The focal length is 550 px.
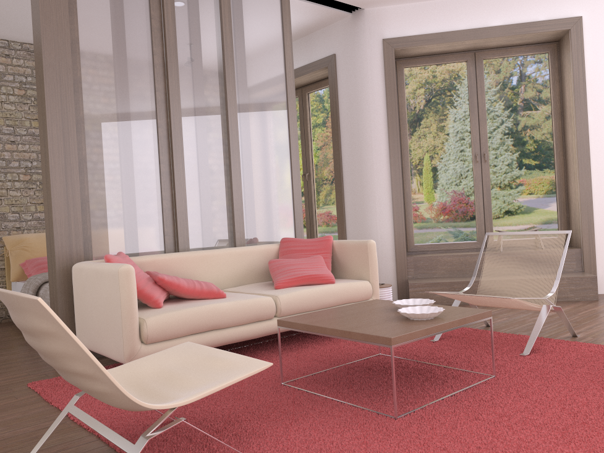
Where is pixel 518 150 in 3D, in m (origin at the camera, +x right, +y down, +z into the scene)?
(2.44, -0.85, 6.17)

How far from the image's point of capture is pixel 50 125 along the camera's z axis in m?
3.87

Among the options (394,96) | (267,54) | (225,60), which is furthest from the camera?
(394,96)

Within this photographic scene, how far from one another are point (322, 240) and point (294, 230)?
23.2 inches

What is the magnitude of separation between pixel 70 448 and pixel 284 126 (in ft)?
11.7

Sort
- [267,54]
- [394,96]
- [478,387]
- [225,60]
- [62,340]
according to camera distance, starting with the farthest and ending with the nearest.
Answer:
[394,96] > [267,54] > [225,60] > [478,387] > [62,340]

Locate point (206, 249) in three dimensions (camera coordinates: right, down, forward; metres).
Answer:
(-0.83, 0.20, 4.75)

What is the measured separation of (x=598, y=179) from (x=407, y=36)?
8.21 feet

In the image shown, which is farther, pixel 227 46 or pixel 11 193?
pixel 11 193

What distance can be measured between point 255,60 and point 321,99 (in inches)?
85.7

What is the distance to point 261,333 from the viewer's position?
3.75 metres

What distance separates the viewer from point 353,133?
6284 millimetres

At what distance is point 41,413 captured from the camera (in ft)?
9.60

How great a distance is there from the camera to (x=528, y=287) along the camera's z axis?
4031 mm

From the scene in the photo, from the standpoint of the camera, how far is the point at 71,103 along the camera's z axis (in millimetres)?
3971

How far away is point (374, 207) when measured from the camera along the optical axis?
610cm

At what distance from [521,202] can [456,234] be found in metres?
0.79

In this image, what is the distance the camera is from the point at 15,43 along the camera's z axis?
6363mm

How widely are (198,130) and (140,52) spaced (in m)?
0.78

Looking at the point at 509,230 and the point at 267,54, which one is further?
the point at 509,230

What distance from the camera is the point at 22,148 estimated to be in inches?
251

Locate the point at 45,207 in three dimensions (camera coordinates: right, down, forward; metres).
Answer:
(-1.87, -0.14, 3.99)

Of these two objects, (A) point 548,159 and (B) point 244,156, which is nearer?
(B) point 244,156
